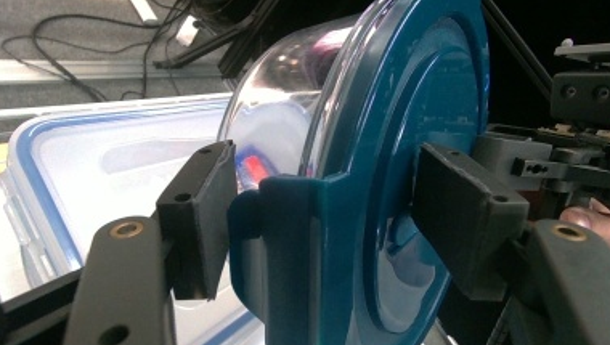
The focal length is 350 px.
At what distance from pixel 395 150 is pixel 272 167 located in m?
0.04

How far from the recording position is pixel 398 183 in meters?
0.11

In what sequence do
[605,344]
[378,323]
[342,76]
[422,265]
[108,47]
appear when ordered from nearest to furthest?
[605,344] < [342,76] < [378,323] < [422,265] < [108,47]

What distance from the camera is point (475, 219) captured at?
0.08 meters

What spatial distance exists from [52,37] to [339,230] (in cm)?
157.3

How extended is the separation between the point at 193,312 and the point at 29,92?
112.9cm

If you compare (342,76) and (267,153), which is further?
(267,153)

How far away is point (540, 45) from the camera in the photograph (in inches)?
38.58

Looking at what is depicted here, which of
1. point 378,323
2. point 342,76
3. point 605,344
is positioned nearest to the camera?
point 605,344

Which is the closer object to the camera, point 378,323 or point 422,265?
point 378,323

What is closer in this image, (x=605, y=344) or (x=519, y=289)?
(x=605, y=344)

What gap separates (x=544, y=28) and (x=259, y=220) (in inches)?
46.67

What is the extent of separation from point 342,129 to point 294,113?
1.42 inches

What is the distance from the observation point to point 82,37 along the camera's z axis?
1332mm

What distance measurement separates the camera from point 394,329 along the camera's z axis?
0.15m

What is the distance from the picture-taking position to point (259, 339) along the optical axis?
0.44 meters

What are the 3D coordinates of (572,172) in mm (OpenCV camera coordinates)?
(124, 0, 161)

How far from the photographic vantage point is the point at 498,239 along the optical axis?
3.14 inches

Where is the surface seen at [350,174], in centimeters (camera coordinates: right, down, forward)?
(1.1, 0.0, 8.5)

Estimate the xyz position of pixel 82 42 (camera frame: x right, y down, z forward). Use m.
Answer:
(-0.855, -0.500, 1.322)

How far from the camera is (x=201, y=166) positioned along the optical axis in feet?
0.31

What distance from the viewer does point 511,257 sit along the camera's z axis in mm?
77

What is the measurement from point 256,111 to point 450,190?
0.08 meters
